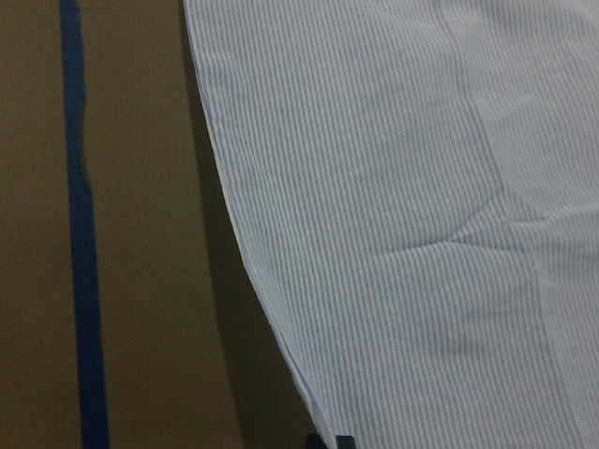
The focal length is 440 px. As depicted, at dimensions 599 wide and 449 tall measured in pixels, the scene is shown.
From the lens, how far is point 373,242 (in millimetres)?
198

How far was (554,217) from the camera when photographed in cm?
20.5

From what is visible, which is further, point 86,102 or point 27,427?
point 86,102

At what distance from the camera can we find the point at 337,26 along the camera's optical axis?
0.222 m

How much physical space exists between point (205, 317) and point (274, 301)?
3.0cm

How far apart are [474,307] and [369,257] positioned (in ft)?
0.167

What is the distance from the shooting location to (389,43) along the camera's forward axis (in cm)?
21.9

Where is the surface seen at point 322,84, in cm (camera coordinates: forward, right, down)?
(21.5, 1.2, -6.9)

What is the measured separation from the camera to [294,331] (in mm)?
186

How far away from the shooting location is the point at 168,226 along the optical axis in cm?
19.2

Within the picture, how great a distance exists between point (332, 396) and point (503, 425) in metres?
0.074

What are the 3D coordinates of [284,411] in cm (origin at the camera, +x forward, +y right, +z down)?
(18.2, -0.6, 7.8)

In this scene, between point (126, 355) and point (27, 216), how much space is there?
0.075 meters

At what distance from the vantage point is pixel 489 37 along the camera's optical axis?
0.745ft

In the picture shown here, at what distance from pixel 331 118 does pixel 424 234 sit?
71 millimetres

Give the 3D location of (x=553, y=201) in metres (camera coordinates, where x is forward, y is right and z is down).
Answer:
(0.208, 0.121, -0.011)

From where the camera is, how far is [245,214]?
19.7cm

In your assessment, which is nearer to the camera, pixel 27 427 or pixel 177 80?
pixel 27 427

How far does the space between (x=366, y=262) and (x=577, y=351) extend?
4.02 inches

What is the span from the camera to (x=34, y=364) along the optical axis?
17.4cm
